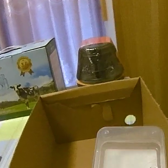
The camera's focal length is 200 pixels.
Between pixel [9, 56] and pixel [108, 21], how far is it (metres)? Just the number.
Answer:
0.587
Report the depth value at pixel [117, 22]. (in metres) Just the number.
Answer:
0.681
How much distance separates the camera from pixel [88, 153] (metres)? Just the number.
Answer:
0.417
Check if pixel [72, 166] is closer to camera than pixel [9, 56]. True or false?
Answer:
True
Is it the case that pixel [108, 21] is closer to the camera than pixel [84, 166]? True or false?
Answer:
False
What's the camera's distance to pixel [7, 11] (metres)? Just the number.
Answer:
1.439
